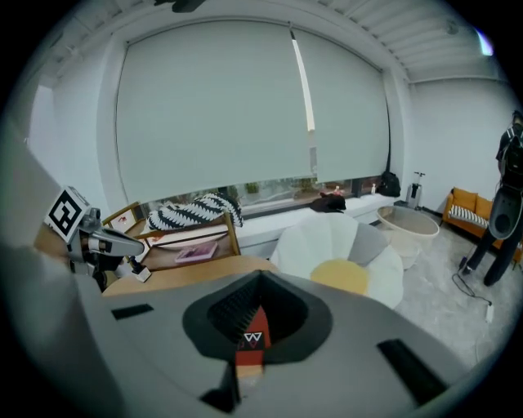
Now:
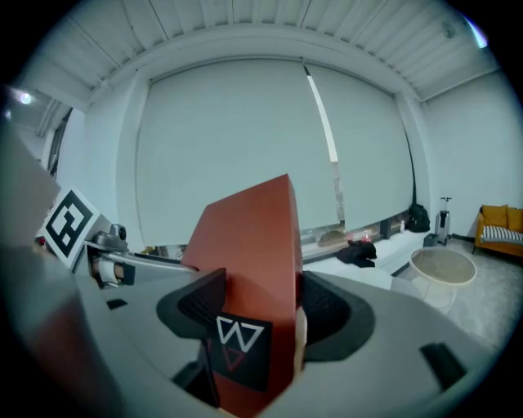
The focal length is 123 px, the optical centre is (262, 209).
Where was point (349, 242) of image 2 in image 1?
[321, 194]
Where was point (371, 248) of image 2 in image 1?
[341, 200]
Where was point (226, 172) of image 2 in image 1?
[207, 126]
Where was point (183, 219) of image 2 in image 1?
[166, 174]
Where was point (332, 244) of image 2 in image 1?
[306, 198]
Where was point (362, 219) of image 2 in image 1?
[334, 175]
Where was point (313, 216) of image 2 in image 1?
[288, 168]
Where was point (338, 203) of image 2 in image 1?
[312, 158]
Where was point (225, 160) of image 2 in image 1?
[205, 115]
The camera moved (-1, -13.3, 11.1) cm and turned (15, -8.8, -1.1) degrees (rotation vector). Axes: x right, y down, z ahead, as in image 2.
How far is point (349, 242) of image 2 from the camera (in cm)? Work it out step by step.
In image 1: (321, 194)
Lens distortion: too large to triangulate
Estimated depth: about 99.2 cm
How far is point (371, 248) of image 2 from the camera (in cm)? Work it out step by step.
In image 1: (341, 200)
Lens distortion: too large to triangulate
Estimated depth: about 84.2 cm
